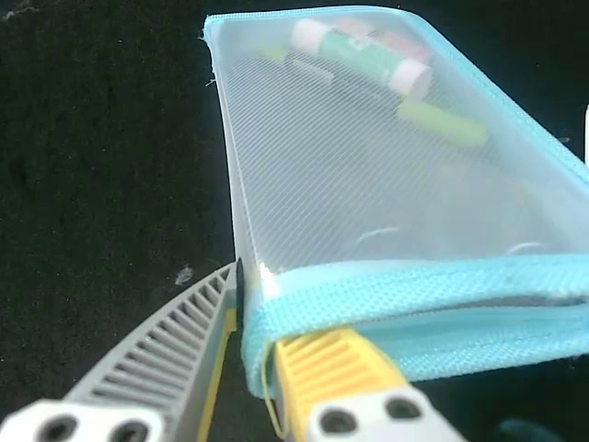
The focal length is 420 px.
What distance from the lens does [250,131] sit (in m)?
0.202

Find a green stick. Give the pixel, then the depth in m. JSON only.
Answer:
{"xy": [442, 124], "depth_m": 0.211}

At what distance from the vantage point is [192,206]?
25.1 centimetres

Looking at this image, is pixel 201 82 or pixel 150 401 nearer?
pixel 150 401

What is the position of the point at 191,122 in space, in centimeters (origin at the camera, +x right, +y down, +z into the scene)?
(-5.6, -5.7, 25.4)

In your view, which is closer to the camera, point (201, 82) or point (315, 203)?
point (315, 203)

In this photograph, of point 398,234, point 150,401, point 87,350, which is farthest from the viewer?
point 87,350

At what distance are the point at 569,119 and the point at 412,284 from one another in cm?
22.1

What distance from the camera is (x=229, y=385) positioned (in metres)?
0.244

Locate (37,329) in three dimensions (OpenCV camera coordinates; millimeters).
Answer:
(-145, 67, 246)

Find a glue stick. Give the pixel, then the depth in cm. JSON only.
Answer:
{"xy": [363, 55], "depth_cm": 23.7}

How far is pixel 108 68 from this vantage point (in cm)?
25.7

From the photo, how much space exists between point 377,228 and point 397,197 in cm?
2.1

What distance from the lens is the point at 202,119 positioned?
0.833ft

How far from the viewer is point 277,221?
166 millimetres

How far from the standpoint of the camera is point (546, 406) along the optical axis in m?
0.212

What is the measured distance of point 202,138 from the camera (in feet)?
0.829

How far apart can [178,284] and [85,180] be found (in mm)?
84

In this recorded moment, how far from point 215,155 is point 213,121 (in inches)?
0.82
